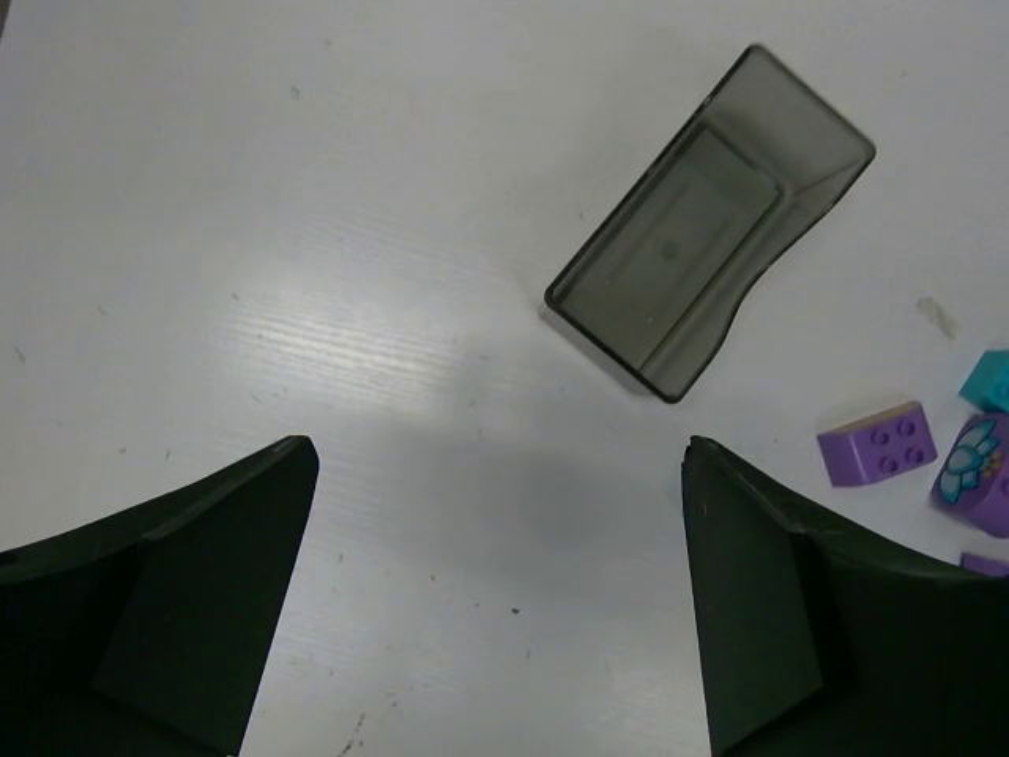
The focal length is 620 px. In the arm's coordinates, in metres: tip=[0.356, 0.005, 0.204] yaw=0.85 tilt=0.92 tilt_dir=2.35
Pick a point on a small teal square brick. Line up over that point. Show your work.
Small teal square brick: pixel (986, 387)
Spot straight below the gripper: (466, 426)
Error right in the picture: about 0.293 m
Error up in the picture: about 0.023 m
Picture right, in the arm's axes = (cos(yaw), sin(yaw)) = (cos(0.85), sin(0.85)) = (0.660, 0.751)
Picture up, in the arm's axes = (-sin(yaw), cos(yaw)) = (-0.751, 0.660)
Move = error right * picture right + error up * picture up = 0.293 * (0.660, 0.751) + 0.023 * (-0.751, 0.660) = (0.176, 0.235) m
New position = tip + move = (0.356, 0.005) + (0.176, 0.235) = (0.532, 0.240) m
Length of the move = sqrt(0.176^2 + 0.235^2) = 0.294 m
Already lined up (within 0.02 m)? 0.294 >= 0.02, so no
